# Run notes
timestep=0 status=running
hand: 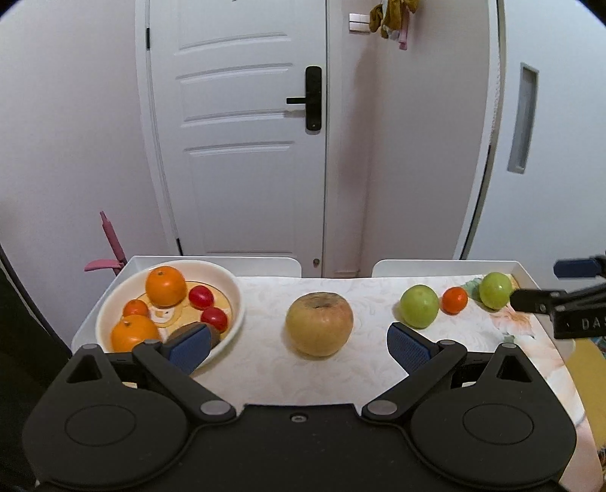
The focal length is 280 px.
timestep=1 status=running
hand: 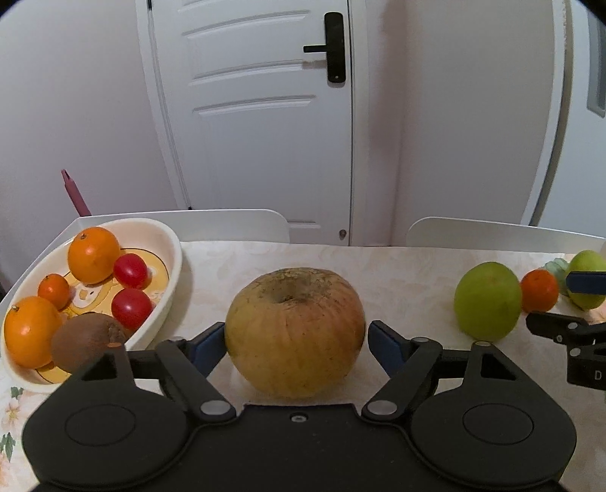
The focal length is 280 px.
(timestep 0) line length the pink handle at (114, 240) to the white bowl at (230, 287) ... 334 mm
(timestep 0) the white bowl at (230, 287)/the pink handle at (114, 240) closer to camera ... the white bowl
